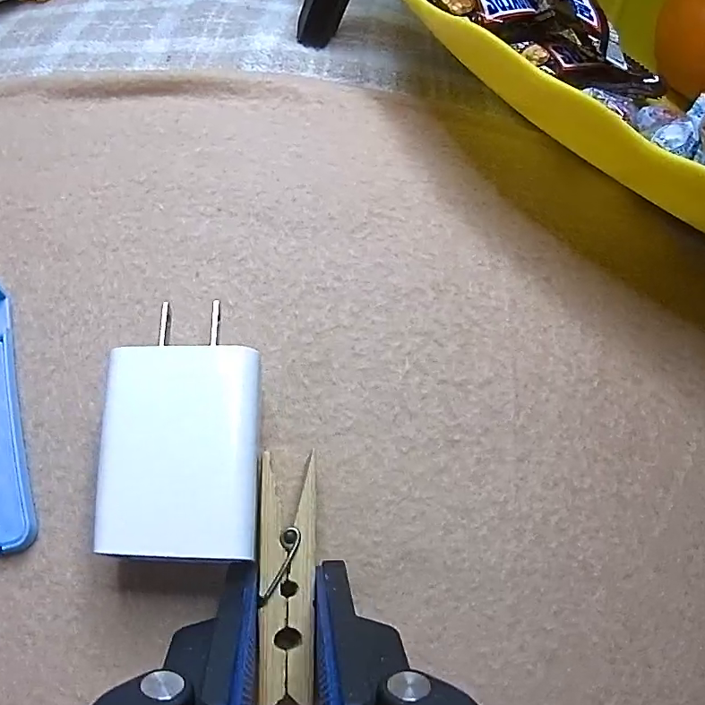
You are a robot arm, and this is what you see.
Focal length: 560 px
> Tell me the distance from the viewpoint to the clothespin.
12.7 cm.
> For my lab report, what is the width of the white charger?
3.4 cm.
> I want to know how far the white charger at (180,409) is from the clothespin at (284,547).
4.0 cm.
> How far is the white charger from where the picture was taken?
11.7 cm.
